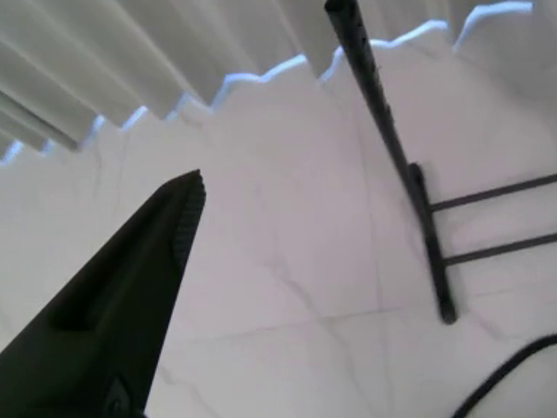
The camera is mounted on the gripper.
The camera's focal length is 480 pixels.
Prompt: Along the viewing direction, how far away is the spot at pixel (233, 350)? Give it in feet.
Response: 3.9 feet

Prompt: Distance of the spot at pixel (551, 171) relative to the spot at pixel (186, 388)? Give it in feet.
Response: 3.4 feet

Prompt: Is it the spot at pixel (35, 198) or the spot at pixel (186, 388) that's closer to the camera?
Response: the spot at pixel (186, 388)

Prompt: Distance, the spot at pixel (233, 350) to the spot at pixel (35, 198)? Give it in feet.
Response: 3.1 feet

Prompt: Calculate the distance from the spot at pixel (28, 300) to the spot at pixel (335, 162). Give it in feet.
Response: 3.3 feet

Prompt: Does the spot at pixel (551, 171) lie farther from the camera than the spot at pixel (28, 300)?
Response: no

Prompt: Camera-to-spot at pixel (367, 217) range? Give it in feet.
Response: 3.9 feet

